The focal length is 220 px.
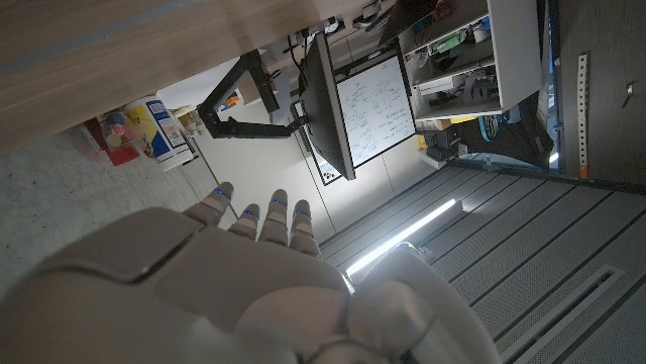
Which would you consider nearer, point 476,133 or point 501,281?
point 501,281

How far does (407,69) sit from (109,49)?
270.3cm

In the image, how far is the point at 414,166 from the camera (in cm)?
291.4

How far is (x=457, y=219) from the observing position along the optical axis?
216.9cm

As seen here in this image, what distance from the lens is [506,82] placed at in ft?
5.596

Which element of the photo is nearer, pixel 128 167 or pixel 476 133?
pixel 128 167

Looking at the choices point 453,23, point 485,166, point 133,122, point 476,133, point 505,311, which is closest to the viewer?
point 133,122

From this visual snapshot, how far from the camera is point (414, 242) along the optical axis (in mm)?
2138

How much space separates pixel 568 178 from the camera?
194.5cm

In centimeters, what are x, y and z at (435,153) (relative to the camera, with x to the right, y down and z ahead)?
(140.2, -38.0, 268.3)

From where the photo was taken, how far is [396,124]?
2.513 m

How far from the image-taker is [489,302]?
1451 mm

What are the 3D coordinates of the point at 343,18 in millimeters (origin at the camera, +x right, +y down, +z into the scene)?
(100, -619, 890)

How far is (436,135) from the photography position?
2591mm

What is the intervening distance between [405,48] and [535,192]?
5.909 ft

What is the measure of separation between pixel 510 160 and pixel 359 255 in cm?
188.7

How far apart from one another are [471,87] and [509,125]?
461 mm

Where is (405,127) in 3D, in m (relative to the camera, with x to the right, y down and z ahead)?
(0.991, -0.629, 2.558)

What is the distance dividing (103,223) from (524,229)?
2517mm

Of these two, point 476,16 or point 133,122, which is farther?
point 476,16

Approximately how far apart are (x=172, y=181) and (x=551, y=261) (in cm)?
242.0

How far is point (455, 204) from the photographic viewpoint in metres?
2.243

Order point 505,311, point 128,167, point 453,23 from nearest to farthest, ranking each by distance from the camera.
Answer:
point 128,167 → point 505,311 → point 453,23
